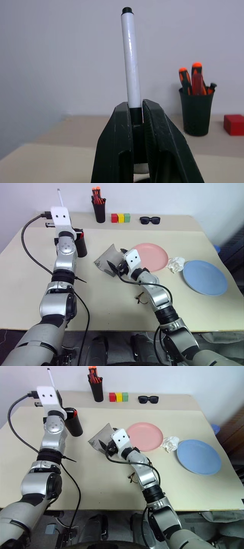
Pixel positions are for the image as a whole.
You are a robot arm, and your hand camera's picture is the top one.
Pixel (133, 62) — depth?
Around 100 mm.
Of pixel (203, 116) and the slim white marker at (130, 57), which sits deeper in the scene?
Pixel (203, 116).
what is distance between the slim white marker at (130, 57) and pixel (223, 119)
Around 465 mm.
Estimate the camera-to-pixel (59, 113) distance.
Around 632 mm.
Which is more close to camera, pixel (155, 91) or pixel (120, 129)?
Pixel (120, 129).
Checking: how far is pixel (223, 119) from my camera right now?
Around 443 mm.
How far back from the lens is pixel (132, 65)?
Around 99 mm.
